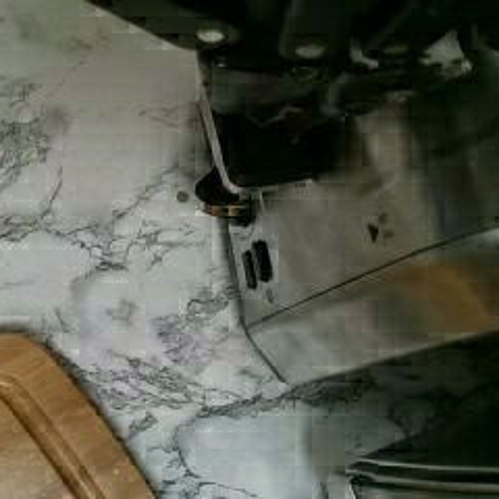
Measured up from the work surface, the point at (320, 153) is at 125 millimeters.
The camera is 293 millimeters above the work surface.
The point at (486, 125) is 173 millimeters above the work surface.
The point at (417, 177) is 158 millimeters above the work surface.
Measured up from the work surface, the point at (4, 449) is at 18 millimeters.
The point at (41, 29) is 0 millimeters above the work surface.
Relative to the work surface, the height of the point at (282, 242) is 84 millimeters.
